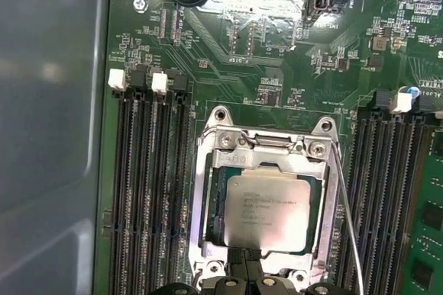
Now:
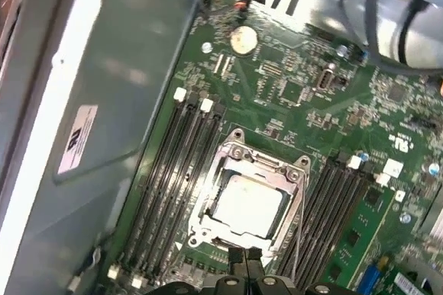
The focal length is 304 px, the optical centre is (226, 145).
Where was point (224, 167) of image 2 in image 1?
[215, 165]
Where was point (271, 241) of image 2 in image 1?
[312, 253]
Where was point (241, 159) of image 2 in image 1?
[235, 148]
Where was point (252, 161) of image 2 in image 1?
[251, 146]
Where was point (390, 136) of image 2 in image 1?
[440, 54]
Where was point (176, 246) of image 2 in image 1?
out of view
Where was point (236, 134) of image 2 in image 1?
[218, 115]
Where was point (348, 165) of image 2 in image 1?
[394, 109]
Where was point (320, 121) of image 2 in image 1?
[331, 61]
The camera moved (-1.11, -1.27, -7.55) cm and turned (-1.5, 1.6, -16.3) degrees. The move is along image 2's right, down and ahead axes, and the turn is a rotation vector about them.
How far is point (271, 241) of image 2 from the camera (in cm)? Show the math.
In image 1: (312, 253)
Lens distortion: small
Corrected for the turn = (312, 253) rotated by (1.5, -1.6, 16.3) degrees = (270, 262)
Parallax in y = 262 − 241 = 21 px
Pixels from centre = 262 − 145 = 117 px
Depth = (focal length × move down − pixels from centre × move ahead) ÷ parallax = (304 × (-1.27) − 117 × (-7.55)) ÷ 21 = (-386.08 − (-883.35)) ÷ 21 = 497.27 ÷ 21 = 23.7 cm
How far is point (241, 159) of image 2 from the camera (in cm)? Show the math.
In image 1: (235, 148)
Lens distortion: small
Corrected for the turn = (235, 148) rotated by (1.5, -1.6, 16.3) degrees = (227, 141)
Parallax in y = 141 − 159 = -18 px
Pixels from centre = 141 − 145 = -4 px
Depth = (focal length × move down − pixels from centre × move ahead) ÷ parallax = (304 × (-1.27) − (-4) × (-7.55)) ÷ (-18) = (-386.08 − 30.2) ÷ (-18) = -416.28 ÷ (-18) = 23.1 cm
